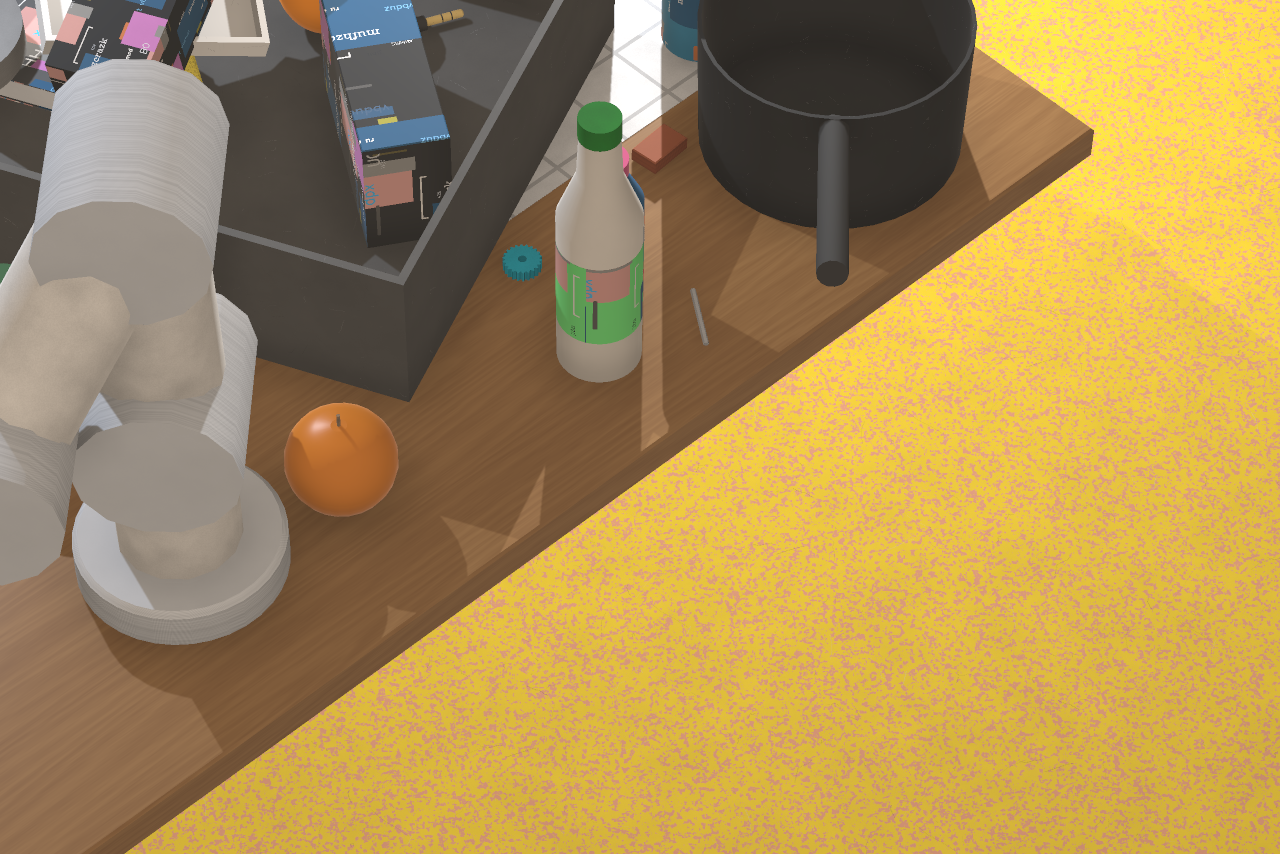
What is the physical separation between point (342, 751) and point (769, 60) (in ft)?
2.655

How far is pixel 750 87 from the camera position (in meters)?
3.026

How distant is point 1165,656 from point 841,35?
796mm

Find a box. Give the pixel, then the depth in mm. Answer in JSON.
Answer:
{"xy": [385, 115], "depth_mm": 2865}

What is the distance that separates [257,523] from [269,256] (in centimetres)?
18.8

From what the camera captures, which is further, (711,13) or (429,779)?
(429,779)

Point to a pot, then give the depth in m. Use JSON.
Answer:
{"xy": [833, 79], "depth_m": 3.033}

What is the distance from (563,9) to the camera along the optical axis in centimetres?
292.4

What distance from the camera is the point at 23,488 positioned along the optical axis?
2434 millimetres

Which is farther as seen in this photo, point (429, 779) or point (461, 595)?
point (429, 779)

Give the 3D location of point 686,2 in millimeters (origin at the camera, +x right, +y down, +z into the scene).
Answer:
(34, -312, 2997)

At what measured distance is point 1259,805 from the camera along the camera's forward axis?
11.454 feet

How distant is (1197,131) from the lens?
4.016 metres

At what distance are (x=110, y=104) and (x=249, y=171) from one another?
53.4 cm

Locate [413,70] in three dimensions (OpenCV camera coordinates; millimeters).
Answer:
(-161, -253, 2894)

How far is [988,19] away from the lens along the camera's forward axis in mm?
4115

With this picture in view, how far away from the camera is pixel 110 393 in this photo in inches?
100.54

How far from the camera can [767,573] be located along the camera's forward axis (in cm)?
365.0

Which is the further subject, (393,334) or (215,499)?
(393,334)
